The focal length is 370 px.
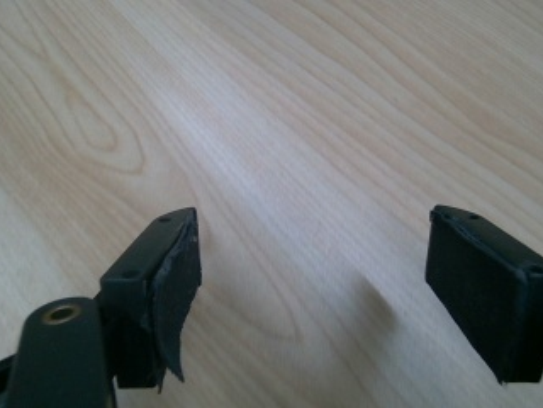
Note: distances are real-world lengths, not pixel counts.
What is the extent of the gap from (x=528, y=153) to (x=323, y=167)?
9.2 centimetres

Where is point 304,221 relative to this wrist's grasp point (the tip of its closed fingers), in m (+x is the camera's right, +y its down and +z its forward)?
(-0.001, 0.000, 0.016)

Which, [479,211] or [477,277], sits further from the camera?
[479,211]

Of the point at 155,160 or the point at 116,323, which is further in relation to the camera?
the point at 155,160

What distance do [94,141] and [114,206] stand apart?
2.8 cm

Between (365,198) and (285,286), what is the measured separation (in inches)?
1.77

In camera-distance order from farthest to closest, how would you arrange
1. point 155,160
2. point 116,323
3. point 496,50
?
point 496,50
point 155,160
point 116,323

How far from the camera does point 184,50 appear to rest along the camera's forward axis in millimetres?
160

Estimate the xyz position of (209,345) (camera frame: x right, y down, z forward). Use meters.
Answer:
(-0.018, 0.041, 0.106)

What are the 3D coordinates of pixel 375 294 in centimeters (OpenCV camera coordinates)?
(3.4, 2.9, 11.8)

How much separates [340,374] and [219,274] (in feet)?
0.152

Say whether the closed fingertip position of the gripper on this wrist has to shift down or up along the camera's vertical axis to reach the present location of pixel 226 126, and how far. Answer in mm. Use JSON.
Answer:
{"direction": "up", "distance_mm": 36}

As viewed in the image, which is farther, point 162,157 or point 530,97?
point 530,97

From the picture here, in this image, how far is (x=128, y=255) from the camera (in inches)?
2.80

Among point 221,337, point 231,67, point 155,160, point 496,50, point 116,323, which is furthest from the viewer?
point 496,50

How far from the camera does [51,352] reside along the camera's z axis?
5.4 centimetres

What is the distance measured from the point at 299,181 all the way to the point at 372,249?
3.5 centimetres

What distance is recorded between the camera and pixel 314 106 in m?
0.153

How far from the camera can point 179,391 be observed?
0.100m

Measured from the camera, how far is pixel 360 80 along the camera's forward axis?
0.535 feet

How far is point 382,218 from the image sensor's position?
0.431 feet

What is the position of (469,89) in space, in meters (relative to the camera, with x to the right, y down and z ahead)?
(0.092, -0.053, 0.168)

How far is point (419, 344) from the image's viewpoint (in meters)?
0.112

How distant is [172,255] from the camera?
74 mm

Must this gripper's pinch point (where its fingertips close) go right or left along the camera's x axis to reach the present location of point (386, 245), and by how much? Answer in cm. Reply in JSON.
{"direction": "right", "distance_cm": 2.7}

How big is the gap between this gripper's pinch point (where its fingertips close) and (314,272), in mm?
18
